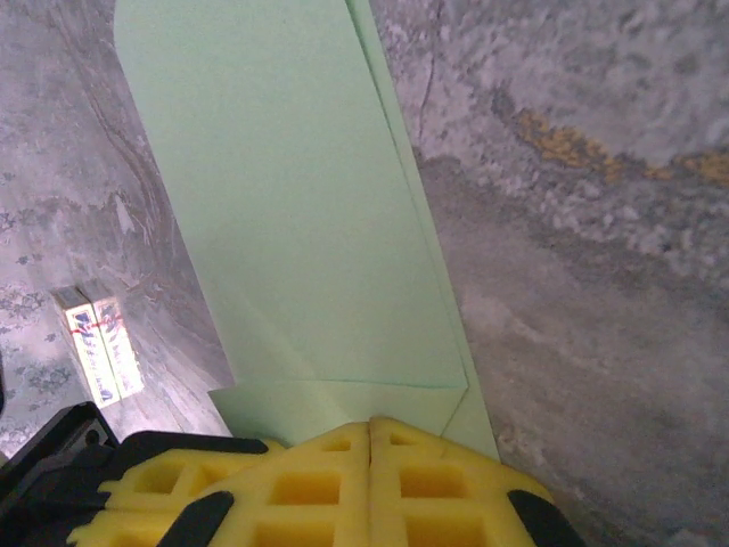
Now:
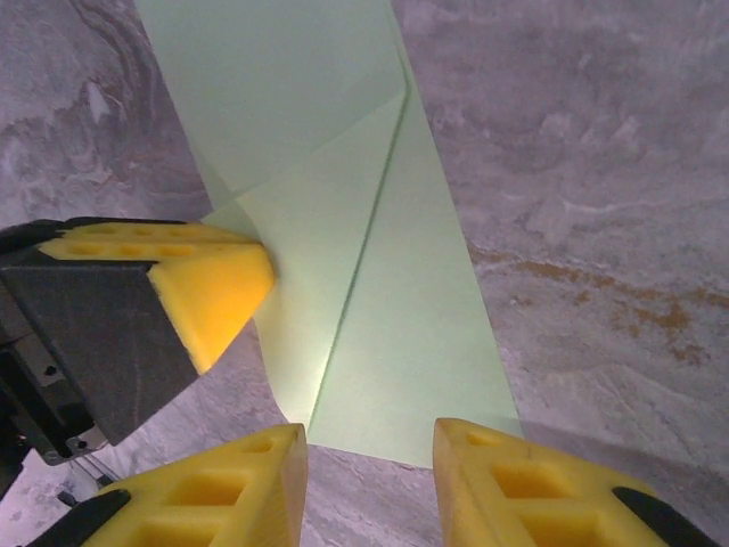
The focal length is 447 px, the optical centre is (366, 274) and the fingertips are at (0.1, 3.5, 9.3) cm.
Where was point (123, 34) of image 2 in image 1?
[144, 168]
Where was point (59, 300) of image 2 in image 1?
out of view
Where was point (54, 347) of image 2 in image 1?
out of view
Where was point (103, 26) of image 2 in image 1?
[126, 152]
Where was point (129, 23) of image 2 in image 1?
[149, 160]
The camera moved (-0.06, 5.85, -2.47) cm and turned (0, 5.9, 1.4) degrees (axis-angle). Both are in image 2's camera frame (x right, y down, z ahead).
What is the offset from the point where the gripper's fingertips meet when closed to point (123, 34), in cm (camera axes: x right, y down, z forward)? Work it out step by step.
In image 1: (144, 168)
Lens distortion: small
With the camera's turn undone = (144, 168) rotated by (0, -5.9, -1.4) degrees = (81, 168)
Parallax in y = 168 − 34 = 134 px
Pixels from centre = 168 − 274 = -106 px
Depth = (focal length × move down − pixels from centre × move ahead) ÷ parallax = (447 × 5.85 − (-106) × (-2.47)) ÷ 134 = (2614.95 − 261.82) ÷ 134 = 2353.13 ÷ 134 = 17.6 cm
Right of the camera = (x − centre x) × depth ÷ focal length = (123 − 366) × 17.6 ÷ 447 = -9.6 cm
Down from the camera = (y − centre y) × depth ÷ focal length = (34 − 274) × 17.6 ÷ 447 = -9.4 cm
Offset = (right, down, depth) − fingertips = (-9.6, -9.4, 17.6) − (0.1, 3.5, 9.3) = (-9.7, -12.9, 8.3) cm
Would closing now pinch that exact spot? no
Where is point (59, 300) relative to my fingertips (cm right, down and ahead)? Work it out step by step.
In image 1: out of view, so can't triangulate
Depth ≈ 11.2 cm
Right of the camera = (x − centre x) × depth ÷ focal length = (59 − 366) × 11.2 ÷ 447 = -7.7 cm
Down from the camera = (y − centre y) × depth ÷ focal length = (300 − 274) × 11.2 ÷ 447 = 0.7 cm
Offset = (right, down, depth) − fingertips = (-7.7, 0.7, 11.2) − (0.1, 3.5, 9.3) = (-7.8, -2.8, 1.9) cm
Would closing now pinch that exact spot? no
